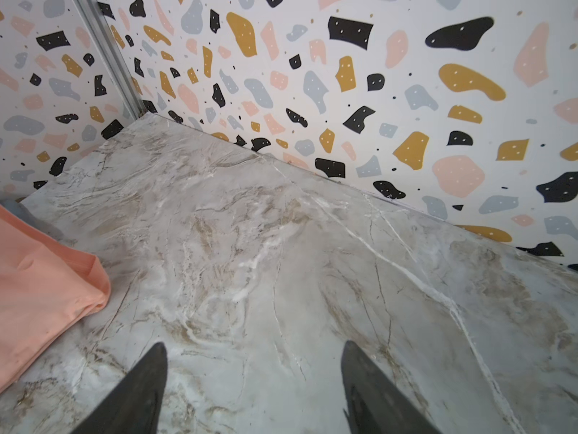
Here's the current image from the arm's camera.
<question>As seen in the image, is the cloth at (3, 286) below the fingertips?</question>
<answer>No.</answer>
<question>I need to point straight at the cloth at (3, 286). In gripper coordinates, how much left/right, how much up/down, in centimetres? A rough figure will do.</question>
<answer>25 cm left, 8 cm down.</answer>
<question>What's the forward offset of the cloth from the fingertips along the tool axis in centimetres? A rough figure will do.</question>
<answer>13 cm.</answer>
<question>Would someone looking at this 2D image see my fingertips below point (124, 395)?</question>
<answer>No.</answer>
